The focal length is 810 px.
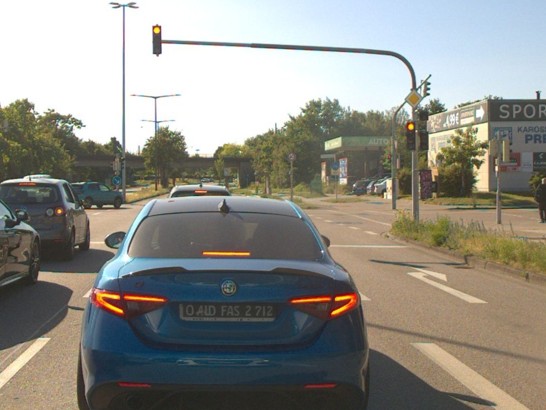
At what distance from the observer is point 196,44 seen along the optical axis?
964 inches

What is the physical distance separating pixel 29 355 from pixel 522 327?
5.43 m

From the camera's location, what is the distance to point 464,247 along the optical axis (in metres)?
18.6

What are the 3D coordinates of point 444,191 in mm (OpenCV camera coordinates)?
(11655, -908, 56105)

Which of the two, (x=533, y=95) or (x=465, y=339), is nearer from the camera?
(x=465, y=339)

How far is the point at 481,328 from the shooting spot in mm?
9217

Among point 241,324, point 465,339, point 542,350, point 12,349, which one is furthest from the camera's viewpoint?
point 465,339

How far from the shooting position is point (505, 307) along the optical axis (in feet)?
35.7

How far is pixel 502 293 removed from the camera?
40.5ft

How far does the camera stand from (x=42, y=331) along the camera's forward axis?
8.24 metres

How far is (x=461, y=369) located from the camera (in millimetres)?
6978

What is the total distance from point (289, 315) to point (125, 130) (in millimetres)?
57508

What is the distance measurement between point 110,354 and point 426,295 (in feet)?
26.6

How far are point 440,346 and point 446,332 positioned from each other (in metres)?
0.81

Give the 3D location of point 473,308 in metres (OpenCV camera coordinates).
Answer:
(2.61, 1.27, 10.76)

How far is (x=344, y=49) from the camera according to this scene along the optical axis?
977 inches

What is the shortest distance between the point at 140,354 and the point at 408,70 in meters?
21.5

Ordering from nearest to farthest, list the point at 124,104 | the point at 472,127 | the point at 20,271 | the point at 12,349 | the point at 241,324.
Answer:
the point at 241,324, the point at 12,349, the point at 20,271, the point at 472,127, the point at 124,104

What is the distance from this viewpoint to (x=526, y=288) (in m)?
13.1

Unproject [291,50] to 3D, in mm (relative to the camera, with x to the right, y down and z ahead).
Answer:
(569, -4516, 24826)

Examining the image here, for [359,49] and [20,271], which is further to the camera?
[359,49]

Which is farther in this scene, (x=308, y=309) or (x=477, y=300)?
(x=477, y=300)

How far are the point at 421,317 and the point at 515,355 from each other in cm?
229
